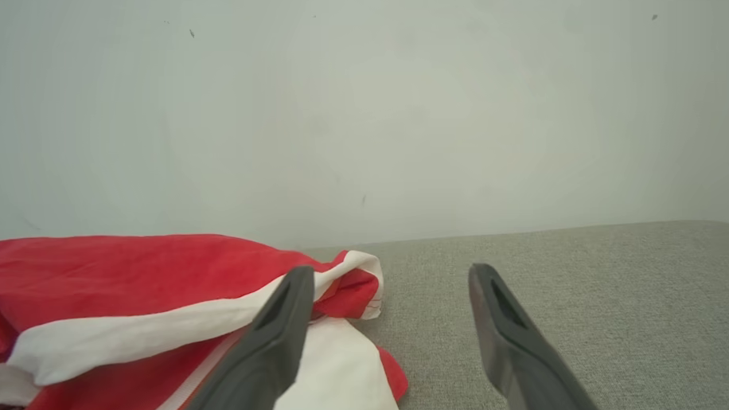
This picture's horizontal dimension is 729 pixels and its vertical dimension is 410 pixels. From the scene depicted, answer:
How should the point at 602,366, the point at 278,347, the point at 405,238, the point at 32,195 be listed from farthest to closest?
the point at 32,195 > the point at 405,238 > the point at 602,366 > the point at 278,347

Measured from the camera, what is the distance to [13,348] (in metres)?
0.170

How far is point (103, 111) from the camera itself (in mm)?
559

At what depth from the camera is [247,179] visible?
56.3 centimetres

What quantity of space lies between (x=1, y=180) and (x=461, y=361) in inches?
29.11

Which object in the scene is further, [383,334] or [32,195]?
[32,195]

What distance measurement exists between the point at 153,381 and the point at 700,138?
59.4 centimetres

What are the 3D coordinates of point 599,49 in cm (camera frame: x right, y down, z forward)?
(26.7, -17.8, 43.1)

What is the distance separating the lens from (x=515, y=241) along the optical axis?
372mm

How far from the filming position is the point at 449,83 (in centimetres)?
47.4

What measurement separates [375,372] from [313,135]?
14.82 inches

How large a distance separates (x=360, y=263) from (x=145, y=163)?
1.507ft

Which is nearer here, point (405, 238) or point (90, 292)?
point (90, 292)

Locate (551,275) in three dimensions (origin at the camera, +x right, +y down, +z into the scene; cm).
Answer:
(15.1, 5.7, 30.3)

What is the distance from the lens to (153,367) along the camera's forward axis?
190 mm

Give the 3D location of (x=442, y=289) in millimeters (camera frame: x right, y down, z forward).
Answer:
(61, 67, 304)

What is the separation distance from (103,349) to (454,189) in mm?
431

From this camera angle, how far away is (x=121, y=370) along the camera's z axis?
7.19 inches

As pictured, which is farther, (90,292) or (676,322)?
(676,322)

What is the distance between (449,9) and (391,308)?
0.344 m

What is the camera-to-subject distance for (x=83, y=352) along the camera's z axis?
0.159 m

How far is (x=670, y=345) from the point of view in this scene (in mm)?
214

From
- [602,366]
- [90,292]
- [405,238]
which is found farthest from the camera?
[405,238]
